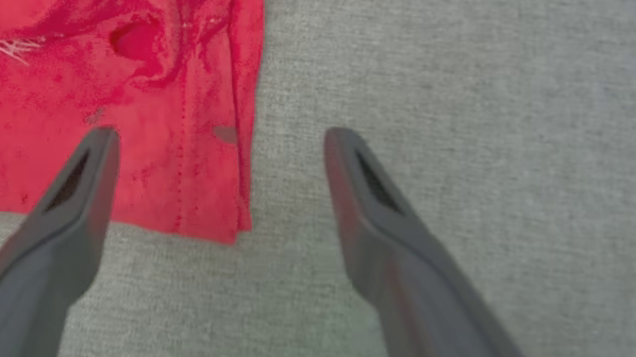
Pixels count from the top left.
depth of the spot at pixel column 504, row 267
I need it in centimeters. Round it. 18 cm
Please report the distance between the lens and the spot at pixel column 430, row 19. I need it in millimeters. 181 mm
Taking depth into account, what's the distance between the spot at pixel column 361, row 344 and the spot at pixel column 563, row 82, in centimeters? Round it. 11 cm
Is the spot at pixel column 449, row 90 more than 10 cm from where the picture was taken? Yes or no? Yes
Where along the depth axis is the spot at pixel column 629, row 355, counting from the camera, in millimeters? 182 mm
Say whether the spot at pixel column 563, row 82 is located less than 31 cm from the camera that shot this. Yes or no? Yes
